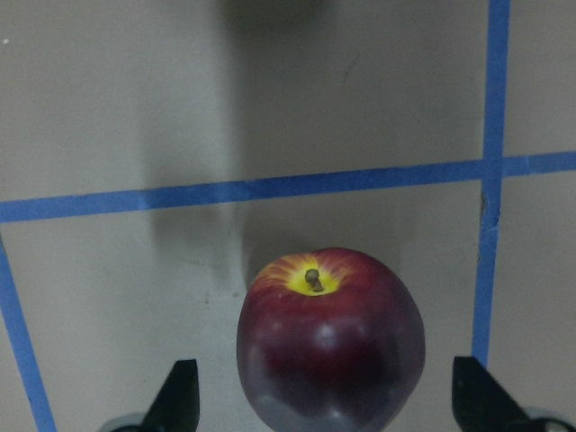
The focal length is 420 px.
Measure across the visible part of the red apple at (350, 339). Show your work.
Real size ~ 8.0 cm
Endpoints: (237, 339), (424, 339)
Size in pixels = 424 - 237 = 187 px
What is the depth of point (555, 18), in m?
0.19
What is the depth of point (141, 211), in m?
0.20
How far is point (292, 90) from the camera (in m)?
0.19
